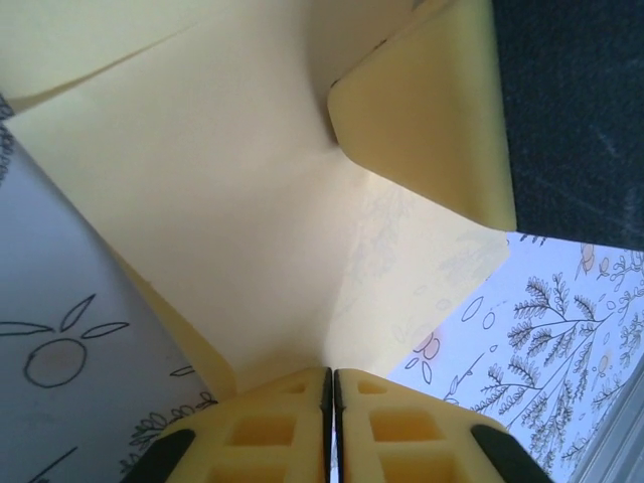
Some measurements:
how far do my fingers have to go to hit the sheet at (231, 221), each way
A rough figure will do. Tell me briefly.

Roughly 20 mm to the left, 42 mm up and 1 mm forward.

